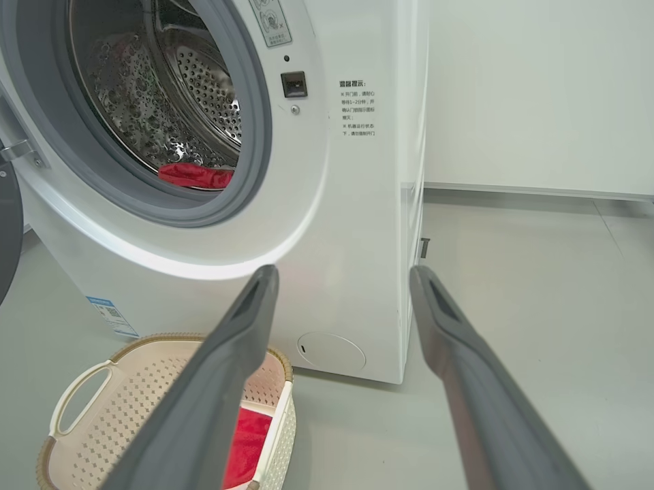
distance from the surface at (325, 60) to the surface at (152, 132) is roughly 497 mm
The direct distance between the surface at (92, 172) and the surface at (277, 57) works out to 300 mm.
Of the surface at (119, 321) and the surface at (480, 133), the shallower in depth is the surface at (119, 321).
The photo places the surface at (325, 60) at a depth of 251 mm.
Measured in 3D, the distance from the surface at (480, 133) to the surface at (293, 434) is 735 mm.
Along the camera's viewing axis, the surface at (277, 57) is 276 mm out.
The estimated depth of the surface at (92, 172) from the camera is 419 mm.
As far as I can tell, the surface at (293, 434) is 444 mm from the camera.
